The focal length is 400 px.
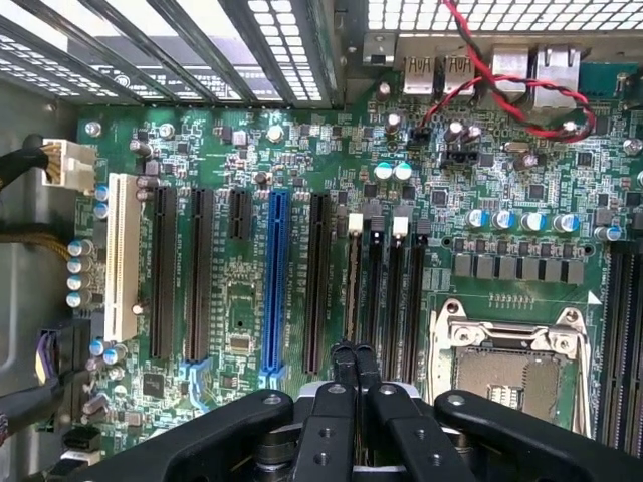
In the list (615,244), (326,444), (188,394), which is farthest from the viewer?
(188,394)

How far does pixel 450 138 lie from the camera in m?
0.19

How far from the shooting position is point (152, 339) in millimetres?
202

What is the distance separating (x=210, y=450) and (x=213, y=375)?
0.438 ft

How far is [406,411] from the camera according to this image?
0.10 meters

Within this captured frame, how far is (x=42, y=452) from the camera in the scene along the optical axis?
0.21 metres

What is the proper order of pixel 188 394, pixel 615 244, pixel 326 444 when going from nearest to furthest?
pixel 326 444 < pixel 615 244 < pixel 188 394

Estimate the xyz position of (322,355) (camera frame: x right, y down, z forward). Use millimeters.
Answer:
(1, 56, 202)

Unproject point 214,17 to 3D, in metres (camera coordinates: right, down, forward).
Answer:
(-0.032, -0.068, 0.117)

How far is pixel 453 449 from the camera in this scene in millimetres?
78

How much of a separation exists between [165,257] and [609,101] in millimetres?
230

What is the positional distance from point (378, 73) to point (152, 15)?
10.7cm

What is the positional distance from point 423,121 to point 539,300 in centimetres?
10.4

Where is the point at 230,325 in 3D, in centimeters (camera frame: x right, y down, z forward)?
(-4.8, 4.2, 20.8)

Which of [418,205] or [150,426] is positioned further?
[150,426]

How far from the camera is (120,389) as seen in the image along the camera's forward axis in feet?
0.71

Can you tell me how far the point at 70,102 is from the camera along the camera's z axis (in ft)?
0.68

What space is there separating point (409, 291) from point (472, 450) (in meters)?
0.10

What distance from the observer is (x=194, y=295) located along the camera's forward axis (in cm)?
20.2

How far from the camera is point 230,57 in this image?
14.8 cm

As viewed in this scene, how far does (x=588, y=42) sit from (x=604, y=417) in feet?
0.55

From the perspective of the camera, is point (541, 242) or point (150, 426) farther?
point (150, 426)

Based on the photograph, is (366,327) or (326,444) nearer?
(326,444)
